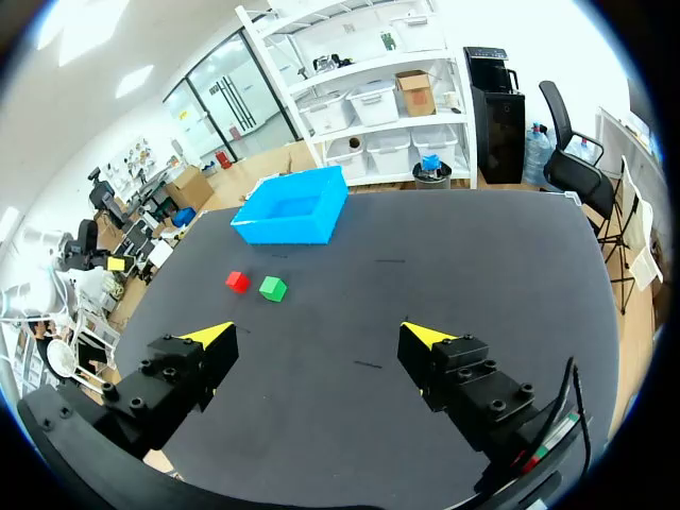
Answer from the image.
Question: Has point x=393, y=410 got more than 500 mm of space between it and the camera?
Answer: no

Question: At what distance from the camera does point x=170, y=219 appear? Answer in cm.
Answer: I'd say 303.3 cm.

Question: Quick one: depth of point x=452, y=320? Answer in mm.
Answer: Around 239 mm.

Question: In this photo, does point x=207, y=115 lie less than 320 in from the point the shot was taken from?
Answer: yes

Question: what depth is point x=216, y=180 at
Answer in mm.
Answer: The depth is 3711 mm.

